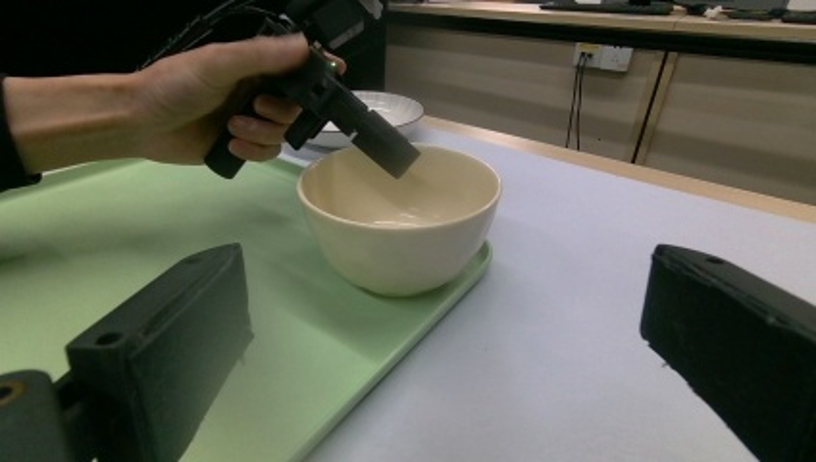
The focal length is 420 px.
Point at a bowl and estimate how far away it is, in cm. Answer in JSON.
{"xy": [426, 208], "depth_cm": 30.8}
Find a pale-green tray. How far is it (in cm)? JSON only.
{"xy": [101, 226], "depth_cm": 32.0}
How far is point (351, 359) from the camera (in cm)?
21.6
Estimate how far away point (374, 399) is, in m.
0.199
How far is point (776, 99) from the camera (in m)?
1.162
